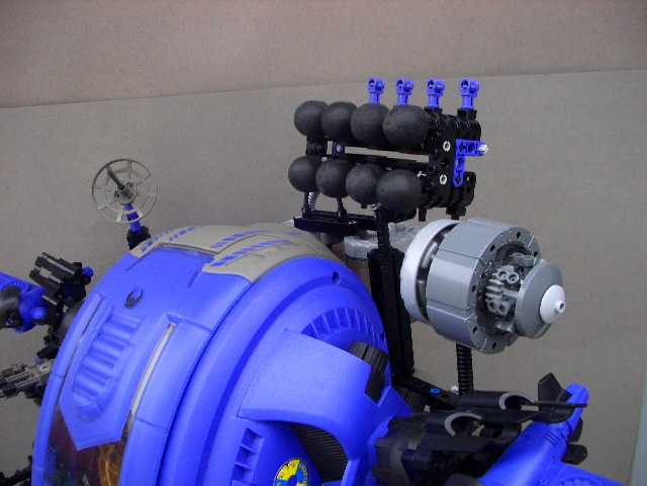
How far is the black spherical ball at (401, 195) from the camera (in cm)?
33.8
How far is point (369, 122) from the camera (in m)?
0.332
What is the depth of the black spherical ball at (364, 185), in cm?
34.9
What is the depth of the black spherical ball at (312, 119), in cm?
38.4
